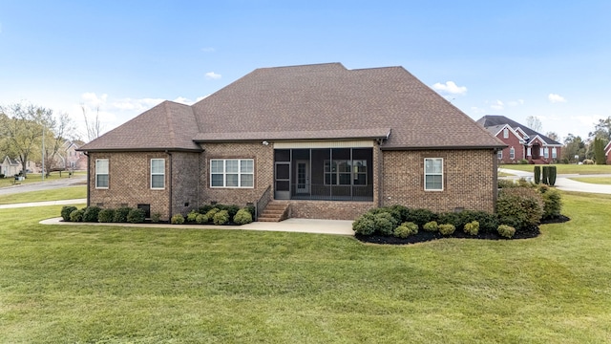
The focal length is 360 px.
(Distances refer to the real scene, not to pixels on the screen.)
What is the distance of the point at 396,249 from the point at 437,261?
4.87 ft

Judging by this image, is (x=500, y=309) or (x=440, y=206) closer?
(x=500, y=309)

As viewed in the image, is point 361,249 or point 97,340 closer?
point 97,340

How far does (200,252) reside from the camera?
40.4 feet

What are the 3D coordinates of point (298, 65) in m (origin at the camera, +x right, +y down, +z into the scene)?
(-0.47, -6.95, 23.22)

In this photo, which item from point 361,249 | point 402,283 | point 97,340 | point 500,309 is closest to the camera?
point 97,340

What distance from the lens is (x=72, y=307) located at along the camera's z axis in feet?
26.6

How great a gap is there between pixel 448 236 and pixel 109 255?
1235cm

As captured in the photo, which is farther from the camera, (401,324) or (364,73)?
(364,73)

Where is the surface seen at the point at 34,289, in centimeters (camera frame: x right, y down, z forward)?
(-716, 309, 941)

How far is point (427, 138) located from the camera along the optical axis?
655 inches

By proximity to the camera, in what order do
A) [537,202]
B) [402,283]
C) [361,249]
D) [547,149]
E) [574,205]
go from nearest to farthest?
[402,283]
[361,249]
[537,202]
[574,205]
[547,149]

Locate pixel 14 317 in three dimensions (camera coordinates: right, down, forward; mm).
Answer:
(-6200, 3105, 7590)

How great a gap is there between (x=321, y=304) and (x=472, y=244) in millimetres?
7318

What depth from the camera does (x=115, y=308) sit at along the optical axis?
26.2 ft

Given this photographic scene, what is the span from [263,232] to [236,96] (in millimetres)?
10890

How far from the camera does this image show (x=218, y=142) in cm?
1912

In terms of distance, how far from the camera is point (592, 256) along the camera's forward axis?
442 inches

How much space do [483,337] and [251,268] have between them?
639 cm

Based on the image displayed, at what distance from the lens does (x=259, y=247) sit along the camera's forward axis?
12648 mm

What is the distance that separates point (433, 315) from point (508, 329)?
53.2 inches

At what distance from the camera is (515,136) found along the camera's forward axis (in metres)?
54.8

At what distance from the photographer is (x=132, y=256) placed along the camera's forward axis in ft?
39.7
